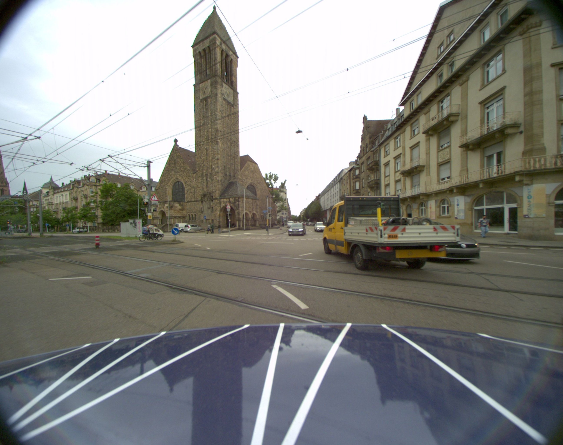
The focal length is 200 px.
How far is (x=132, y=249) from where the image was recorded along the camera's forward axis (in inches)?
510

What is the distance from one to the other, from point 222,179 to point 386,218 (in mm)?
39870

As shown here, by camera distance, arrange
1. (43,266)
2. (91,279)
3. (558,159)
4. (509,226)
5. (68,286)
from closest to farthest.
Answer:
(68,286) < (91,279) < (43,266) < (558,159) < (509,226)

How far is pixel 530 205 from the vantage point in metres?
13.4

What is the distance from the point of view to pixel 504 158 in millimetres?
15058

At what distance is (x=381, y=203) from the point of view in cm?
681

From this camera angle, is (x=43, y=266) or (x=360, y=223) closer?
(x=360, y=223)

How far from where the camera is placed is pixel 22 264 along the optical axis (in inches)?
338

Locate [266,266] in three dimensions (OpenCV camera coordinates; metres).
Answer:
(-0.61, 1.54, 7.38)

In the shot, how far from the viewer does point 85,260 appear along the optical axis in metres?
9.31

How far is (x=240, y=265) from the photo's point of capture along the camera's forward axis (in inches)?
299

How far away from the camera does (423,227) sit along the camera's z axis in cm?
525

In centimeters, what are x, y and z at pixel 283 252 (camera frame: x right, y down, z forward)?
(4, 150, 1062)

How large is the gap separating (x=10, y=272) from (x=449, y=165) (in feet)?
104

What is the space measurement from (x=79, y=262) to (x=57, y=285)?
4.26 meters

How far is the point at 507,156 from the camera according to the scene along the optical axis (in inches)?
586

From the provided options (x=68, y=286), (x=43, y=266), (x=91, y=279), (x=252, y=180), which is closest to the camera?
(x=68, y=286)

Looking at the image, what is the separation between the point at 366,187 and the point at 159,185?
50.9 metres

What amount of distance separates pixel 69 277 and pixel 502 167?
27.1m

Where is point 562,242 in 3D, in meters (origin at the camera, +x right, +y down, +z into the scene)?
(18.12, 1.16, 12.78)

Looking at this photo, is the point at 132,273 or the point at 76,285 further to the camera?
the point at 132,273

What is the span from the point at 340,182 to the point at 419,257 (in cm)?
6519

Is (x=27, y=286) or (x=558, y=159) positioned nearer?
(x=27, y=286)
